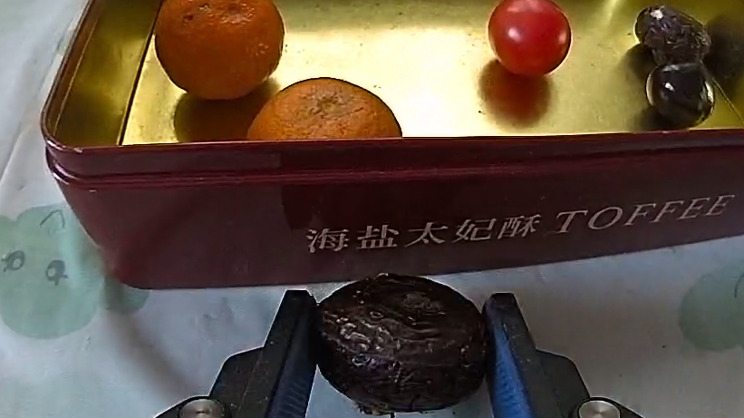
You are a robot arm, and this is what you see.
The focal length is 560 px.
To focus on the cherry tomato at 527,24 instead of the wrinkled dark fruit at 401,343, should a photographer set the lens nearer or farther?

farther

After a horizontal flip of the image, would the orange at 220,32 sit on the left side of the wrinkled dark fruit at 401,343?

no

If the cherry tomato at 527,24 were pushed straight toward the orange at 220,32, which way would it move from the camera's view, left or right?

left

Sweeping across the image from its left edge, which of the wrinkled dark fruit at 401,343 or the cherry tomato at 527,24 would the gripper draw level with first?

the wrinkled dark fruit

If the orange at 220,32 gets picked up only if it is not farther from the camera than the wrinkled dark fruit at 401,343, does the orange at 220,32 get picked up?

no

